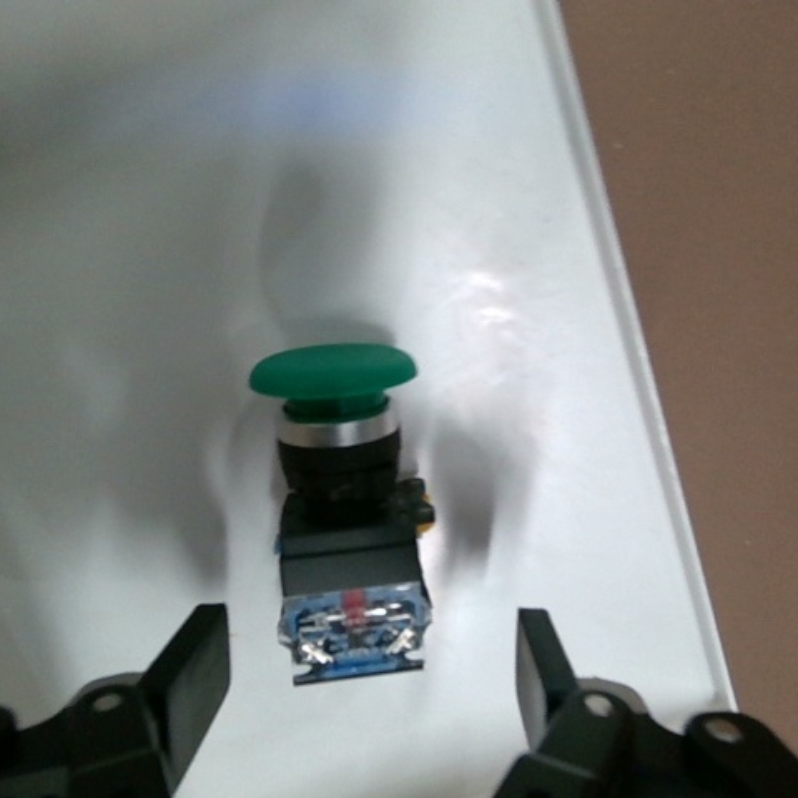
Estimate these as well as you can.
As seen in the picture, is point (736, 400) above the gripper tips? Yes
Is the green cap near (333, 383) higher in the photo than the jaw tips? Yes
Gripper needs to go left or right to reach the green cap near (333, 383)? Left!
